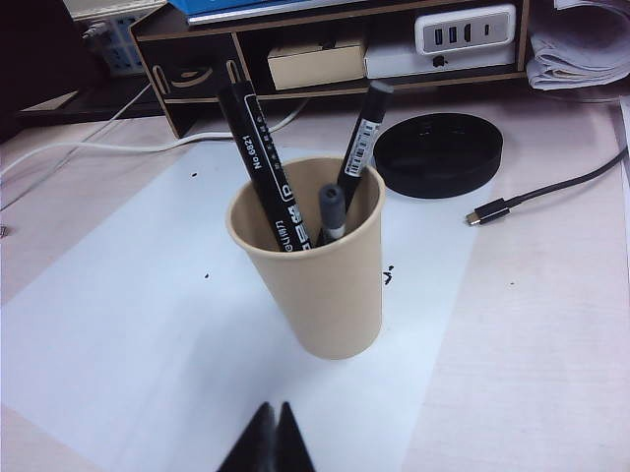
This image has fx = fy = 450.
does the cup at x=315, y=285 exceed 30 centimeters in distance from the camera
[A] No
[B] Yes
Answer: A
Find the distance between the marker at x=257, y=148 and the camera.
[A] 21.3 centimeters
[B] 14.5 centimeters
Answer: A
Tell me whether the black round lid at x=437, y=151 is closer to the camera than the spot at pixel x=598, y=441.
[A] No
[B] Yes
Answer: A
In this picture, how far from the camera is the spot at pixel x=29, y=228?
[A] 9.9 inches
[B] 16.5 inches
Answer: B
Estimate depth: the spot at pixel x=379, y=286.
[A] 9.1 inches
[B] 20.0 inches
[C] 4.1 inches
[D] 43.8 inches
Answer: A
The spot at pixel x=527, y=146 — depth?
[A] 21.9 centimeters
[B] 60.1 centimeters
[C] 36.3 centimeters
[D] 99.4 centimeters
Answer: C
